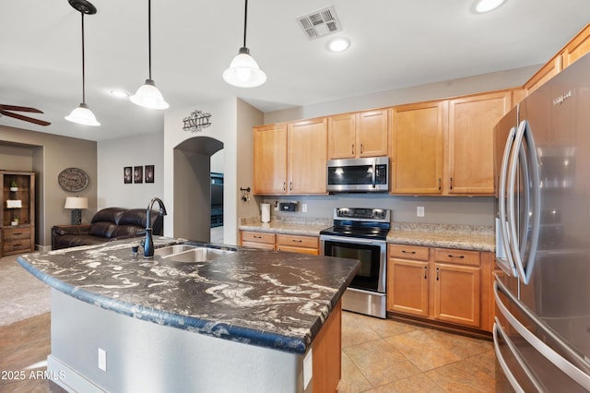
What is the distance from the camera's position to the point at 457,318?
2400mm

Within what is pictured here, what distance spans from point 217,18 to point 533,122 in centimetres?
222

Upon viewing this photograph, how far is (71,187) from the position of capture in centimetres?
604

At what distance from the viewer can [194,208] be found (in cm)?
468

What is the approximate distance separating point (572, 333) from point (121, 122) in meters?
6.30

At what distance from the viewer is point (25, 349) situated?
2.16 meters

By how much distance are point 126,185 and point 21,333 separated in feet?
13.9

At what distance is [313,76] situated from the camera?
2957mm

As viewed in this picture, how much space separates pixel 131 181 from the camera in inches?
234

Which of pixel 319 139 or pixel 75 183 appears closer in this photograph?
pixel 319 139

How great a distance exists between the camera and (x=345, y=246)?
2887 mm

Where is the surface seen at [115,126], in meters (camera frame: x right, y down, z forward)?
(-3.78, -1.47, 5.21)

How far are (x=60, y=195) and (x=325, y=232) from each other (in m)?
6.61

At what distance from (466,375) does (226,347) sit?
1980 millimetres

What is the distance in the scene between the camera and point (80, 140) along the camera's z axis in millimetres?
6207

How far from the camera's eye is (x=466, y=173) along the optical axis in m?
2.62

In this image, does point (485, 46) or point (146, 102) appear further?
point (485, 46)

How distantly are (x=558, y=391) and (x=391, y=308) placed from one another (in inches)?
72.8

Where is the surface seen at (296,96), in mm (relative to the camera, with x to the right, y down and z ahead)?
(20, -1433, 3543)

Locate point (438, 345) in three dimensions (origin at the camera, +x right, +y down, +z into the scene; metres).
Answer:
(1.33, 1.38, 2.29)

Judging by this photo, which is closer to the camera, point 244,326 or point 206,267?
point 244,326

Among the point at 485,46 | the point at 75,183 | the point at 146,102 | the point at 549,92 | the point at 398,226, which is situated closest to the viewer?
the point at 549,92

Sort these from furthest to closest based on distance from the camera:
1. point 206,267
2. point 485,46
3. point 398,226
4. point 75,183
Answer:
point 75,183 → point 398,226 → point 485,46 → point 206,267
